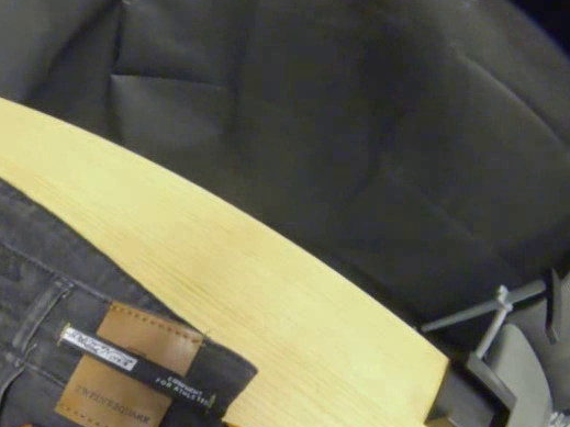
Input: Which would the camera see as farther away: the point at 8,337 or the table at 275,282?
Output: the table at 275,282
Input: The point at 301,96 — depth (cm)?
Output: 66.4cm
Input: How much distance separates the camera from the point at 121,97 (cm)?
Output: 64.4cm
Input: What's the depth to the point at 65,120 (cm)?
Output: 57.2cm
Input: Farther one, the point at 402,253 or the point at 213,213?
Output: the point at 402,253
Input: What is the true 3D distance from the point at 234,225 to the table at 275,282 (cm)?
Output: 4.6cm
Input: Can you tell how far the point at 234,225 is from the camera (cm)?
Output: 20.8cm
